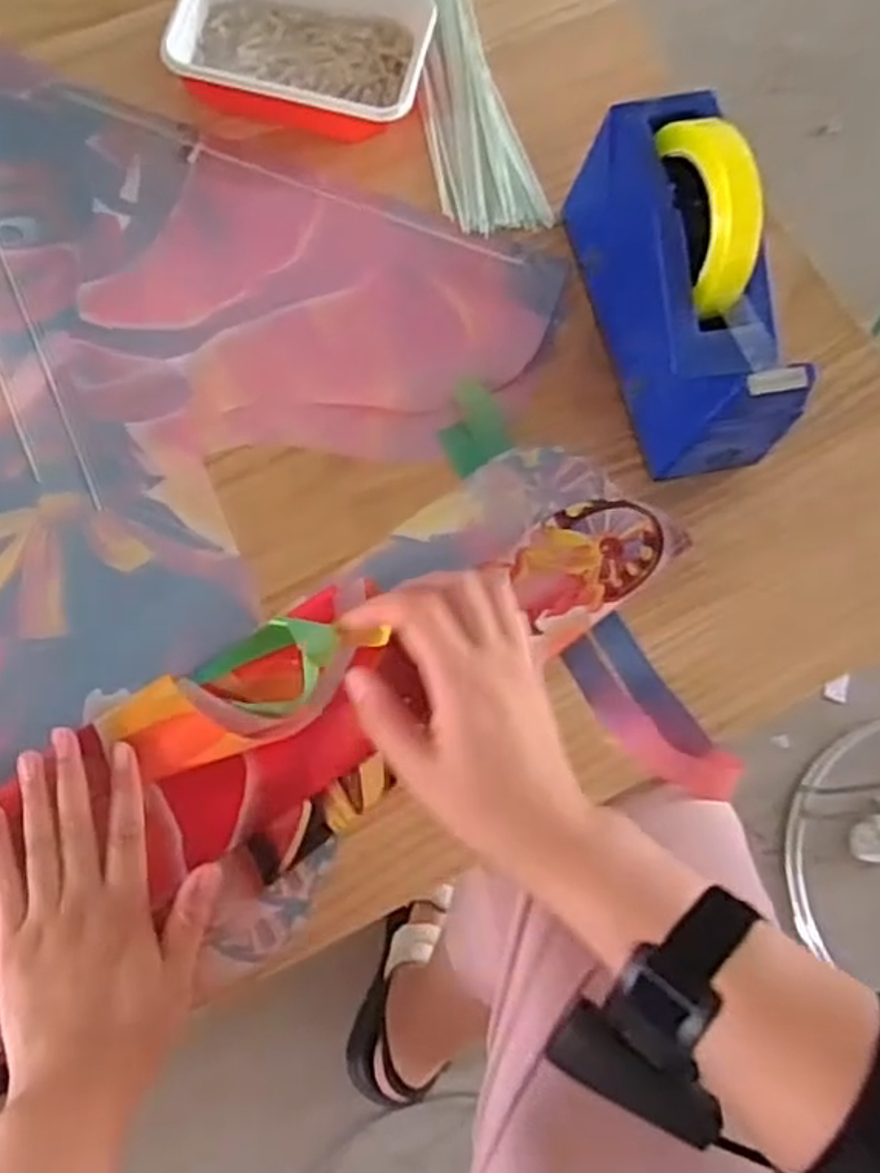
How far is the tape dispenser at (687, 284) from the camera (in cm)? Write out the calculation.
Edge pixels: (635, 101), (734, 470)
Actual size ~ 21.9 cm
Size in the image = sqrt((734 - 635)**2 + (470 - 101)**2) = 382 px
Focal length ~ 930 px
Distance = focal length * actual size / size in the image = 930 * 21.9 / 382 = 53.3 cm
